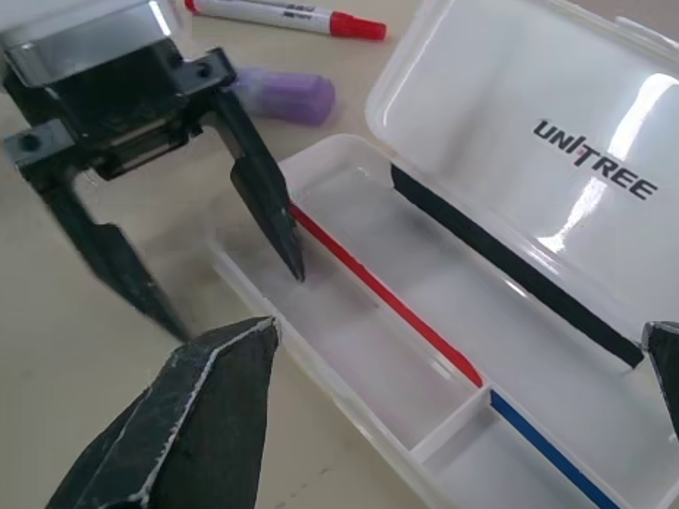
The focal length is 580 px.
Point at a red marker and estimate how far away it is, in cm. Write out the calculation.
Position in the image: (282, 15)
Opposite edges: (184, 0), (386, 31)
Apparent span = √((386 - 184)² + (31 - 0)²) = 204 px
Actual span ≈ 12.7 cm
Distance = focal length · actual span / apparent span = 580 · 12.7 / 204 = 36.1 cm
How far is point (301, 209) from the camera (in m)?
0.252
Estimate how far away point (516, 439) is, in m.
0.193
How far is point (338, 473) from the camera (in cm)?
18.8
